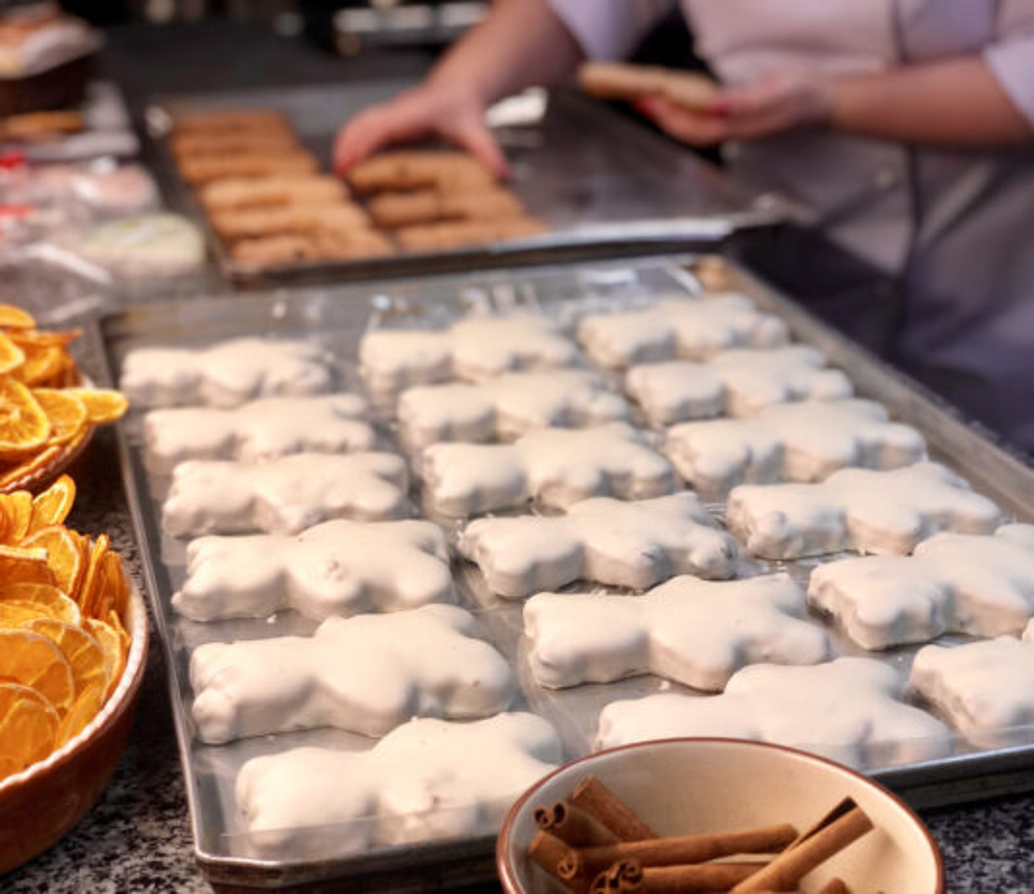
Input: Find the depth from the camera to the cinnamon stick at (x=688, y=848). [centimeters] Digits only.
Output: 78.5
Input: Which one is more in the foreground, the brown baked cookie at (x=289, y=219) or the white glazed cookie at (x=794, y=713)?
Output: white glazed cookie
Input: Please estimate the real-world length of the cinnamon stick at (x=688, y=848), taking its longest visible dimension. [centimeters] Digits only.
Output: 8.1
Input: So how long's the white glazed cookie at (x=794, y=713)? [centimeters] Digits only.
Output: 14.6
